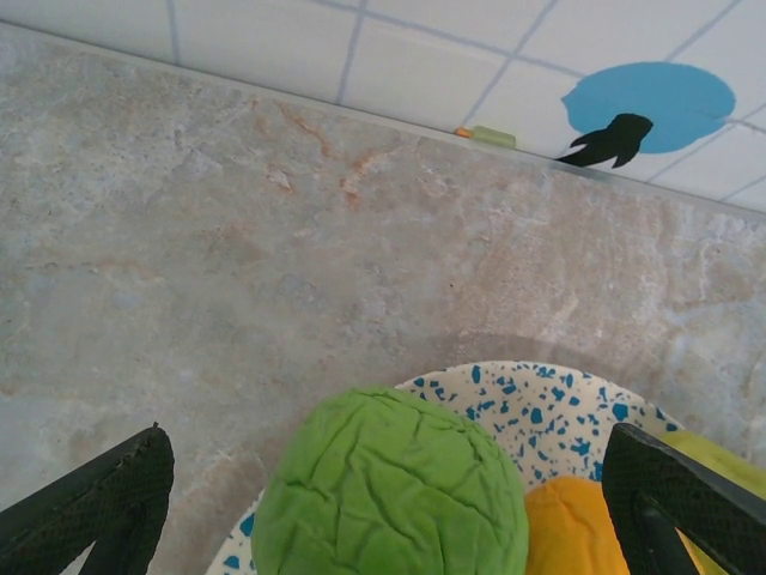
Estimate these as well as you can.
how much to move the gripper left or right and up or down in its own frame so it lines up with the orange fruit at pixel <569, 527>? 0.051 m to the right, then 0.046 m down
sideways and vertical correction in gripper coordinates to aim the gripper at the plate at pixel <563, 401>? 0.073 m to the right, then 0.056 m down
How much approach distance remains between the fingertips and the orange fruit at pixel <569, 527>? 0.015 m
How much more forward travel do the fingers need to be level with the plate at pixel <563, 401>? 0.080 m
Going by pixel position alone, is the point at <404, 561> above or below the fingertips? below
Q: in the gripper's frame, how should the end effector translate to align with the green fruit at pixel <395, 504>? 0.002 m to the right, then 0.014 m down
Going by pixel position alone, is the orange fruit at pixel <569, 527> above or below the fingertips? below
